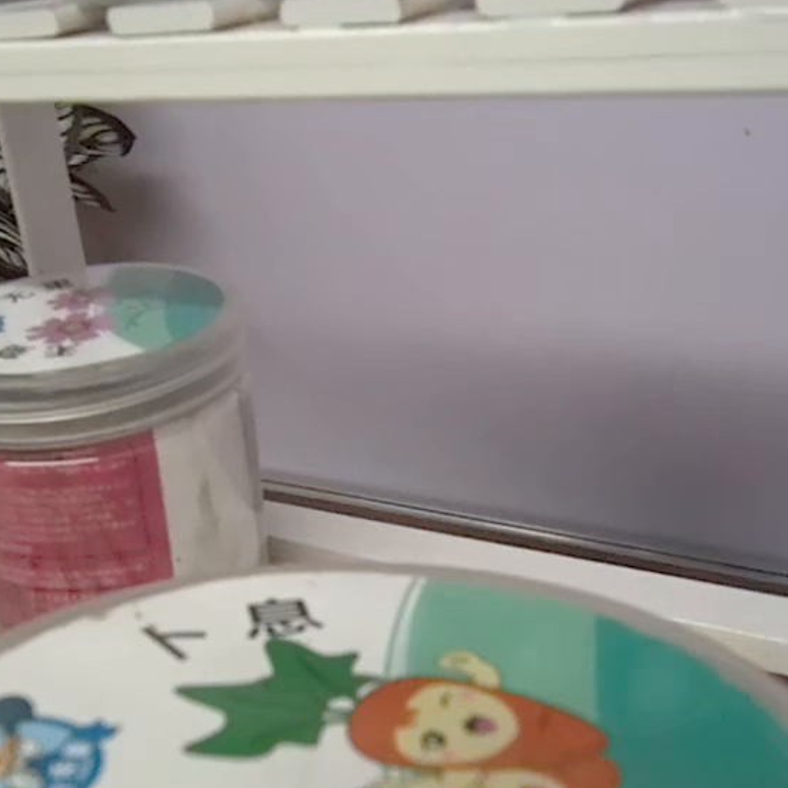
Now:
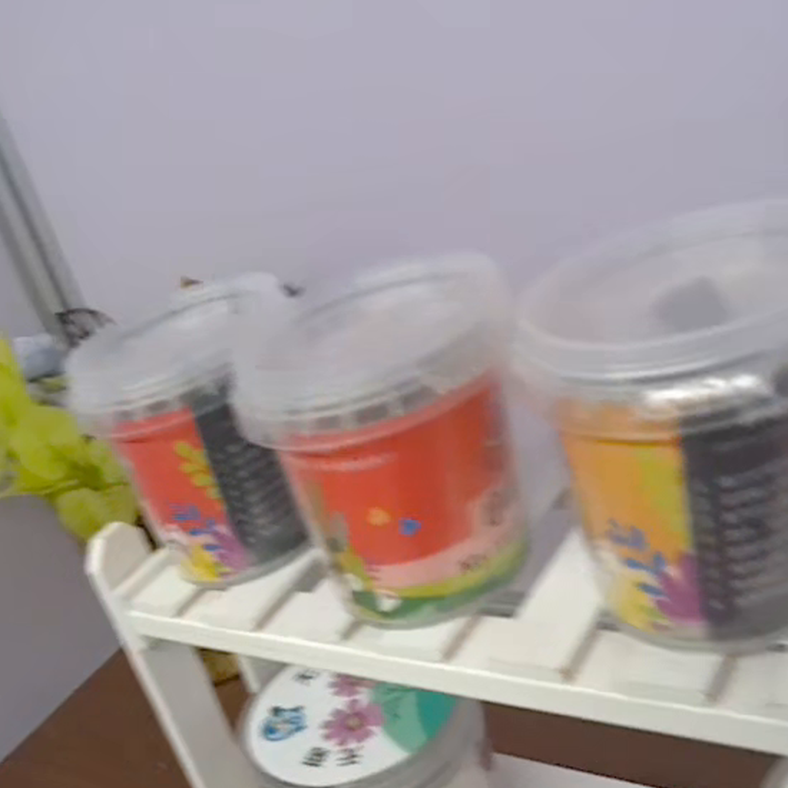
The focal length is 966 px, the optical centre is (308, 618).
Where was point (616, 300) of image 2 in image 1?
out of view
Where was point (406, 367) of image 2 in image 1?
out of view
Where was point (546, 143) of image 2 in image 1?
out of view
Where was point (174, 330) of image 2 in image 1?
out of view
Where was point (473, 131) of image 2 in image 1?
out of view
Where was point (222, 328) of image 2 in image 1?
out of view
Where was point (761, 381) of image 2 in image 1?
out of view
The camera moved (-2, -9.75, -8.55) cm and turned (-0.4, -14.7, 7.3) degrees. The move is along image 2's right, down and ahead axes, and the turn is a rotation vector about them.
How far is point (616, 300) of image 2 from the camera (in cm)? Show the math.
Same point in image 1: out of view, so can't triangulate
Depth ≈ 20.2 cm
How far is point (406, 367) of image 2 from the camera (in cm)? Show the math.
Same point in image 1: out of view, so can't triangulate
Depth ≈ 20.9 cm
